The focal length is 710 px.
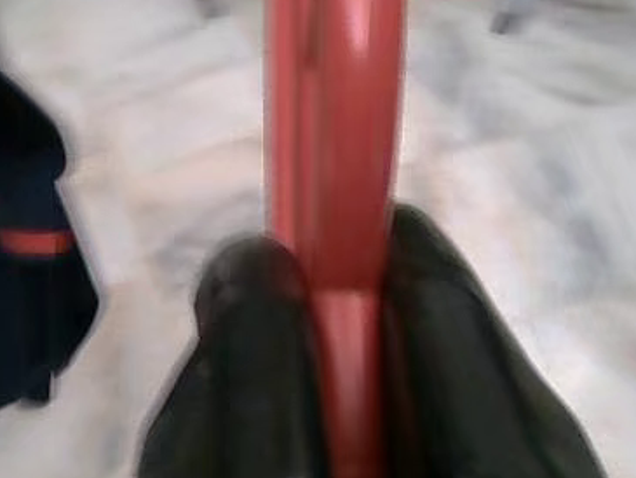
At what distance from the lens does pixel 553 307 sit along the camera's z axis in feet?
3.065

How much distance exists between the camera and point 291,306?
0.072 m

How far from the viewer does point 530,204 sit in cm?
102.0

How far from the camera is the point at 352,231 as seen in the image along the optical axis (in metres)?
0.074

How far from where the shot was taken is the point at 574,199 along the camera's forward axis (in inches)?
40.68

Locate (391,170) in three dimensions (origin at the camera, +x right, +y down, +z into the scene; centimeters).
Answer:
(0.7, -0.7, 7.4)

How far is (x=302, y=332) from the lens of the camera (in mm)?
70

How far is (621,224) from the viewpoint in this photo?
102.0cm

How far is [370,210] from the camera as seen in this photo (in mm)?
74

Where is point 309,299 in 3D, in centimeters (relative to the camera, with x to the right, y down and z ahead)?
(-0.1, 0.7, 7.6)

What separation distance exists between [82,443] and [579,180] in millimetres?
766

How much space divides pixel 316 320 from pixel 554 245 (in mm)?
965

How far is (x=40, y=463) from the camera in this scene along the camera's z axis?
2.494ft

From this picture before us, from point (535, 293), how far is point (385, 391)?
3.000 ft

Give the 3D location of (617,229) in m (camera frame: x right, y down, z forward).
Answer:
(0.403, -0.010, 1.015)
